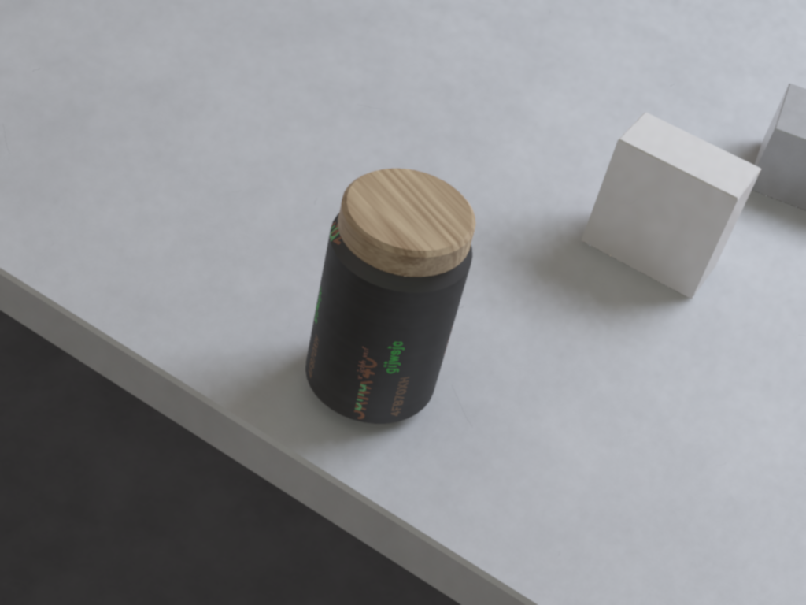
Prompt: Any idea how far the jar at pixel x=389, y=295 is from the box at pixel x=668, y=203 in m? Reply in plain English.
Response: A straight line from the jar at pixel x=389, y=295 to the box at pixel x=668, y=203 would be 0.218 m long.

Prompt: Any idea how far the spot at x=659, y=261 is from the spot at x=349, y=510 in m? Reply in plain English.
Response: A straight line from the spot at x=659, y=261 to the spot at x=349, y=510 would be 0.246 m long.

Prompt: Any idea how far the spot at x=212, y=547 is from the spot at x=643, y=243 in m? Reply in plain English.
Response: A straight line from the spot at x=212, y=547 to the spot at x=643, y=243 would be 0.739 m long.

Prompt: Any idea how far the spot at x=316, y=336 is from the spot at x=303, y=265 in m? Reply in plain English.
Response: A straight line from the spot at x=316, y=336 to the spot at x=303, y=265 would be 0.097 m long.

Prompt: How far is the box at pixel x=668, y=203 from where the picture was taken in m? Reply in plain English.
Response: The range from the camera to the box at pixel x=668, y=203 is 0.686 m.

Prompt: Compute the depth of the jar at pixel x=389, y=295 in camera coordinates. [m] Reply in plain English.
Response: The estimated depth of the jar at pixel x=389, y=295 from the camera is 0.537 m.

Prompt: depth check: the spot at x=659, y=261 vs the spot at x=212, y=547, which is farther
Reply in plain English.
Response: Measured from the camera, the farther of the spot at x=659, y=261 and the spot at x=212, y=547 is the spot at x=212, y=547.

